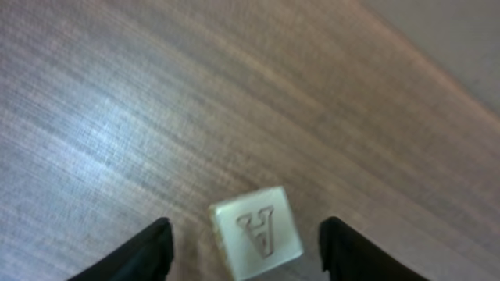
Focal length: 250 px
(1) How far from the camera would you say the white cube is?
A) 2 inches
B) 4 inches
Solution: B
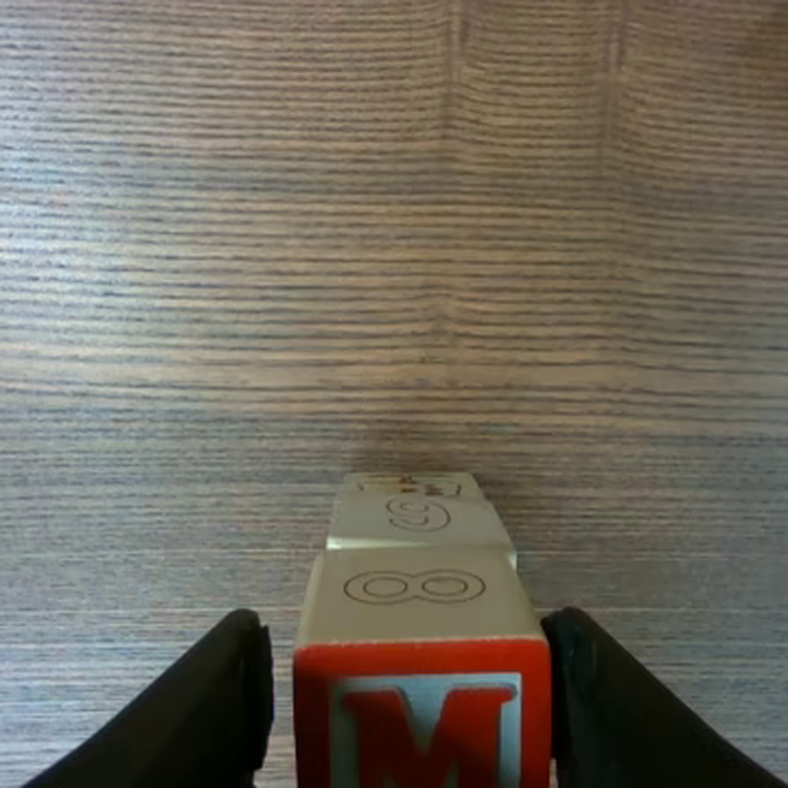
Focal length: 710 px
(2) How far from the camera would you say the narrow pale wooden-cube tower @ <423, 664> is?
A) 3 inches
B) 12 inches
C) 6 inches
Solution: A
